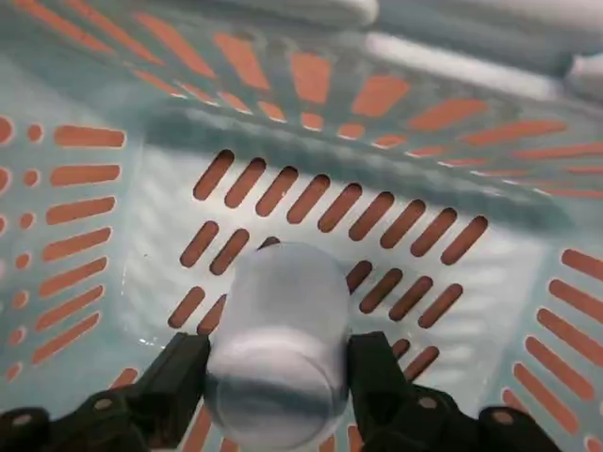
Looking through the camera, the point at 243,122 is about 195 millimeters away.
Looking through the camera, the slotted blue basket located at 528,283 is about 205 millimeters away.
The point at 496,219 is at a depth of 200 millimeters.
For the point at 543,38 versus the point at 510,389, the deeper object is the point at 510,389.
Of the point at 35,144 and the point at 513,181, the shallower in depth is the point at 35,144.
The point at 243,122 lies at a distance from the slotted blue basket located at 528,283 of about 183 millimeters.
The real-world distance between the point at 115,248 and the point at 496,219 is approximately 213 millimeters.
